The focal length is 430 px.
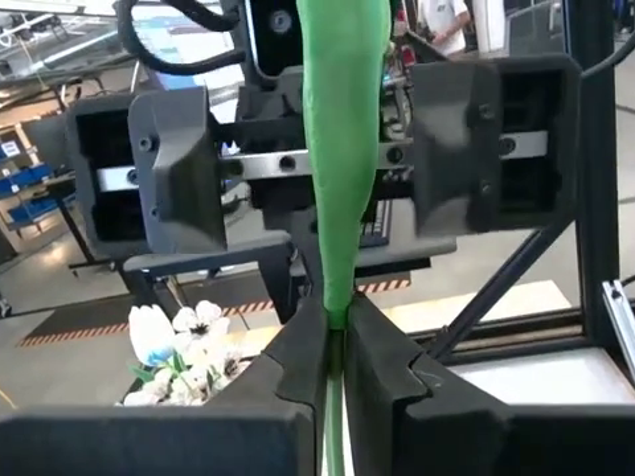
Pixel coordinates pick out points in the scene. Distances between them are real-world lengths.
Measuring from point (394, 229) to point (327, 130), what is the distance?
89.5 centimetres

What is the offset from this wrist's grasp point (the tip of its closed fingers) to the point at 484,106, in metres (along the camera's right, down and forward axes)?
(0.047, -0.060, 0.023)

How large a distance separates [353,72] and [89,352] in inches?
122.26

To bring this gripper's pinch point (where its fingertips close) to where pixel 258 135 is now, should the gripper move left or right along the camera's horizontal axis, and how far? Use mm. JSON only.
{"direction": "left", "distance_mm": 25}

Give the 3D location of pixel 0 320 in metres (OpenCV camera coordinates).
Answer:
(-2.794, 0.728, 3.572)

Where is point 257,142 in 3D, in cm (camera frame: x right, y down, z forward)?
(-2.3, -3.6, 16.0)

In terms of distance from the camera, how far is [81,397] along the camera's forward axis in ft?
7.468

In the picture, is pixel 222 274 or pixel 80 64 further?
pixel 80 64

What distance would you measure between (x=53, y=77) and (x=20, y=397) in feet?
12.246

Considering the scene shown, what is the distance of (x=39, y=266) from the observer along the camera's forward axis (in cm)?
465.3

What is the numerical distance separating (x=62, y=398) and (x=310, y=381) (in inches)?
110.50

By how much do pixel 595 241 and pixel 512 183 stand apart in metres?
0.458

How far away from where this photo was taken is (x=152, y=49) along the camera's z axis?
2.720ft

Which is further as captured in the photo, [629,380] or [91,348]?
[91,348]

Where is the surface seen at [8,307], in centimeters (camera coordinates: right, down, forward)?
(-284.0, 63.8, 373.3)

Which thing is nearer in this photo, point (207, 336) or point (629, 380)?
point (207, 336)

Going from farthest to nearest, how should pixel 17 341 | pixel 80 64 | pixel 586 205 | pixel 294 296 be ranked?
pixel 80 64 → pixel 17 341 → pixel 294 296 → pixel 586 205

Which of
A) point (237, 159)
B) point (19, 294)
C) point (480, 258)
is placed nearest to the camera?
point (237, 159)

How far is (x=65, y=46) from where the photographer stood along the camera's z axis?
457.9 cm

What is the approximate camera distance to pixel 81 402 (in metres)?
2.225

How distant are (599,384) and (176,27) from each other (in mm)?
982

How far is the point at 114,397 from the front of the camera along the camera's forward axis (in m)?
2.199

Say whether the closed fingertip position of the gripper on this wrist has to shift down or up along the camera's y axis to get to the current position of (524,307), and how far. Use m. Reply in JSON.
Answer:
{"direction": "down", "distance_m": 0.091}

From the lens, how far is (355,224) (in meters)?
0.093

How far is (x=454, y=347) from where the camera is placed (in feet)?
2.074

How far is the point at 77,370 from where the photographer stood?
252.7cm

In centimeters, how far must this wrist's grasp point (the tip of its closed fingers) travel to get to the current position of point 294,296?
86.8
